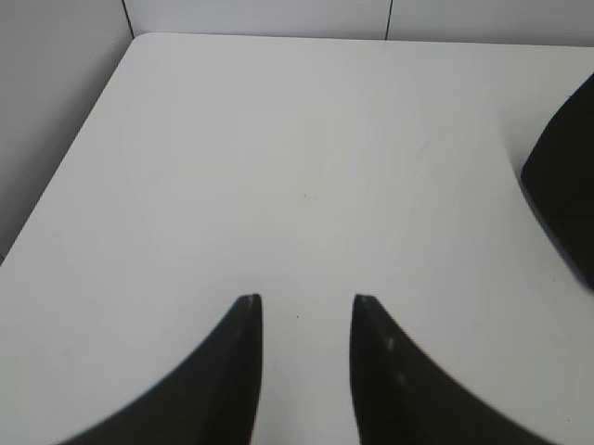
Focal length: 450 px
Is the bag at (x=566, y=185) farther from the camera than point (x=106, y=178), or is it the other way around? My answer is point (x=106, y=178).
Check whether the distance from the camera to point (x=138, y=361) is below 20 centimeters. No
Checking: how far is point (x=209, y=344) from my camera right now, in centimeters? Depth: 9 centimeters.
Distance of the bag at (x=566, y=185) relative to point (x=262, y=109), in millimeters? ~303 millimeters
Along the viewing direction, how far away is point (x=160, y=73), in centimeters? Point (x=160, y=73) sits about 55 centimeters away.
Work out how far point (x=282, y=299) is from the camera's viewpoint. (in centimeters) Roughly 33 centimeters from the viewpoint.
